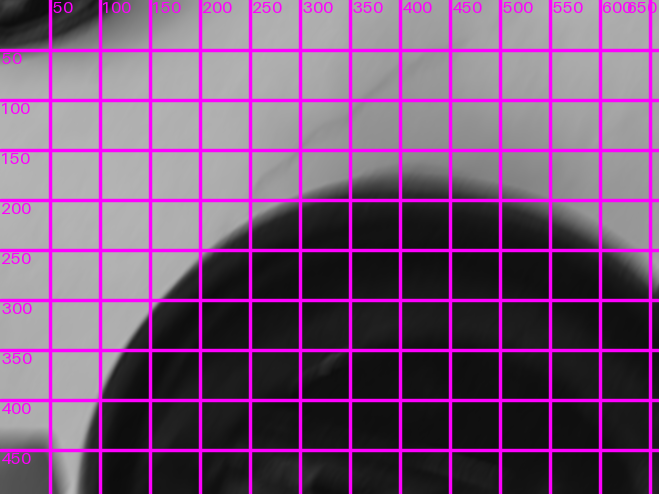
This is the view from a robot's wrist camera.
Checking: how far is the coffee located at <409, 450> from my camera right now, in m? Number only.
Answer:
0.101
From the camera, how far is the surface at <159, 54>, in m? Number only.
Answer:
0.218
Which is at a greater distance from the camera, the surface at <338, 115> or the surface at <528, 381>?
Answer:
surface at <338, 115>
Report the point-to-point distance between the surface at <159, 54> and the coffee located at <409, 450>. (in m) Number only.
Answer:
0.146
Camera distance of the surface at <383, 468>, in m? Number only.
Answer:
0.101
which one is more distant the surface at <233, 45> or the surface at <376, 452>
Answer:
surface at <233, 45>
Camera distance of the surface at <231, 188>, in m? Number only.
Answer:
0.225
